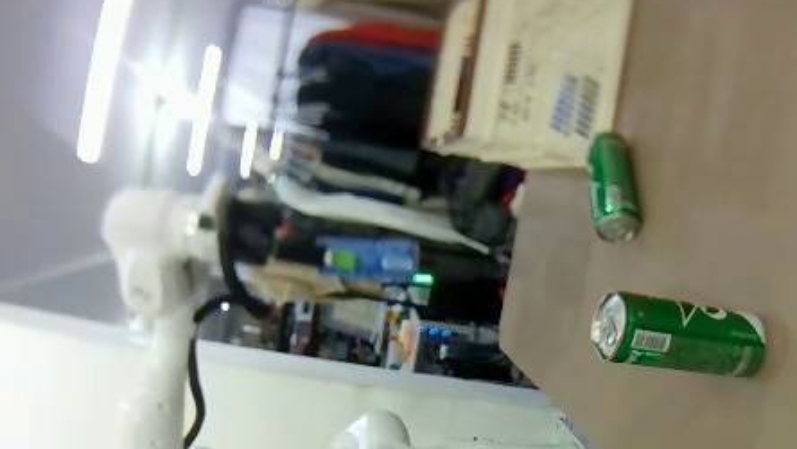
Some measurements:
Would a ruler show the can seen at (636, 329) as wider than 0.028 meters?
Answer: Yes
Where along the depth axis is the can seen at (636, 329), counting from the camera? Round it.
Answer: Estimated at 17 inches.
